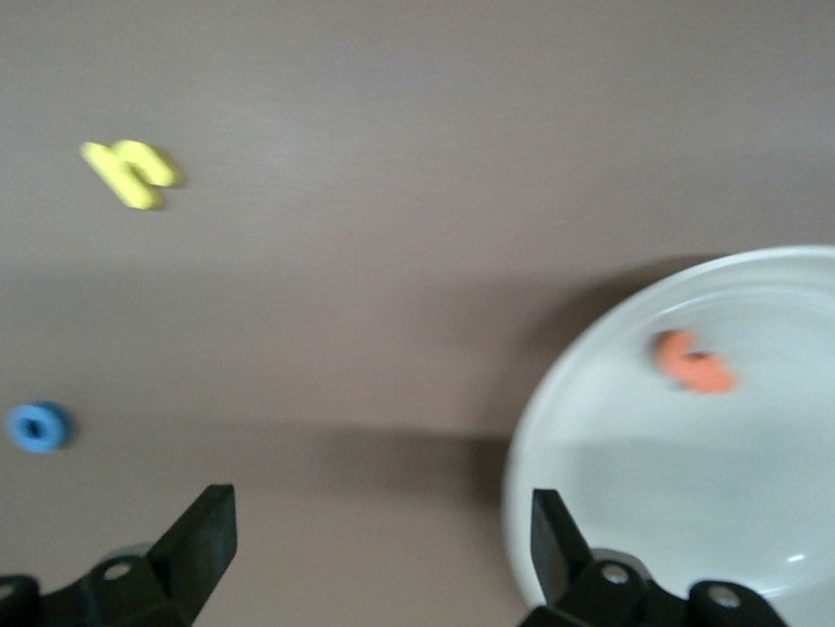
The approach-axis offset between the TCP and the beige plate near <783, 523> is 0.045 m.
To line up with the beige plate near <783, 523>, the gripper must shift right.
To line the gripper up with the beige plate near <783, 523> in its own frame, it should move 0.166 m to the right and 0.034 m down.
